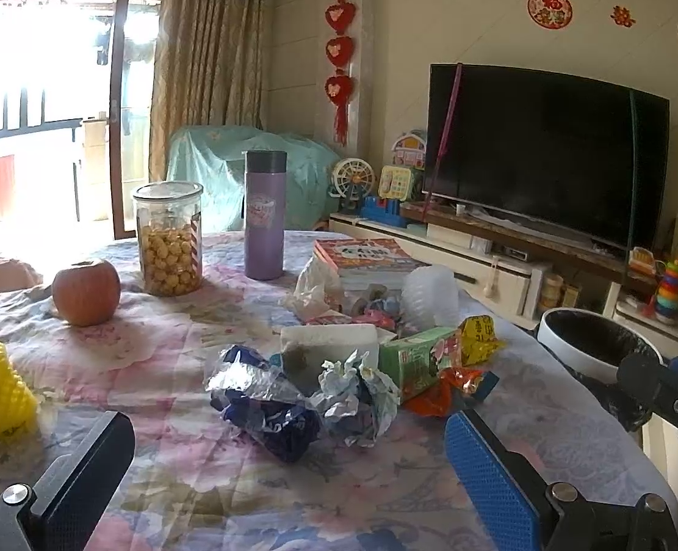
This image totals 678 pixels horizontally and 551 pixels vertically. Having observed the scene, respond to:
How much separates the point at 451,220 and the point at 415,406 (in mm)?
1407

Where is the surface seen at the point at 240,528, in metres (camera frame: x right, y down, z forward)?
(-0.060, 0.164, 0.201)

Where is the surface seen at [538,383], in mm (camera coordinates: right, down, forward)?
(233, 117, 382)

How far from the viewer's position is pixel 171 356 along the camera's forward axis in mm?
376

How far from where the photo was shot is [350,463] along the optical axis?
270 mm

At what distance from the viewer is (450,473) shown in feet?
0.865

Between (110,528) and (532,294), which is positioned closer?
(110,528)

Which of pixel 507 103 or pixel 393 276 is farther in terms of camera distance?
pixel 507 103

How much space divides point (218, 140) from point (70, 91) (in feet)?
5.291

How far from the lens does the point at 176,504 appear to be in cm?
20.8

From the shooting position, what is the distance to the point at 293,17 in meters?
2.219

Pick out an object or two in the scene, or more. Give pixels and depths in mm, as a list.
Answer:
- green carton (417, 360): 345 mm
- apple (86, 291): 401 mm
- purple flask (263, 214): 570 mm
- book (362, 256): 647 mm
- blue foil wrapper (267, 413): 249 mm

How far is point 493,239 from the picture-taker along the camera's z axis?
1508 mm

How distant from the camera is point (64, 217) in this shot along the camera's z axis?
8.480ft

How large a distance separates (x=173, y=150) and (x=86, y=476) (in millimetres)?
2336

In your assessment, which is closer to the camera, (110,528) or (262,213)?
(110,528)

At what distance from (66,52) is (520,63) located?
10.139 ft

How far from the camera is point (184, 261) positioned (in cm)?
51.4
